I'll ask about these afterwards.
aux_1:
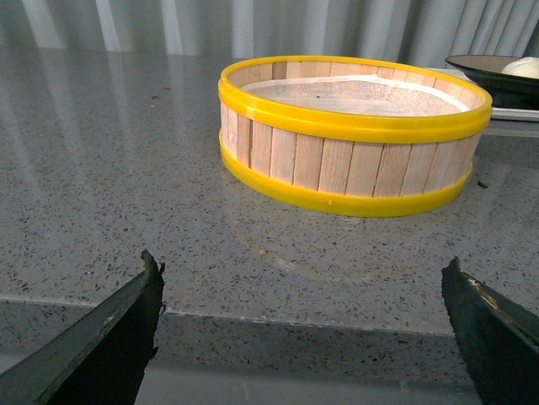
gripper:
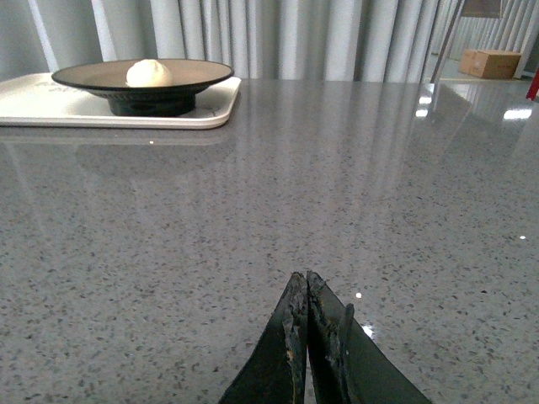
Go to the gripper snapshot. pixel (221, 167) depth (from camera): 306mm
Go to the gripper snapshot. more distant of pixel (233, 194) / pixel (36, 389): pixel (233, 194)
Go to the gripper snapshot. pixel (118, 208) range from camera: 241mm
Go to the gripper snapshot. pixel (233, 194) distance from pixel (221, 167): 52mm
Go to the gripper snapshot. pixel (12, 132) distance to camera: 378mm
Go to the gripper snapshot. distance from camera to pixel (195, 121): 385mm
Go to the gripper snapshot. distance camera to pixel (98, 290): 172mm
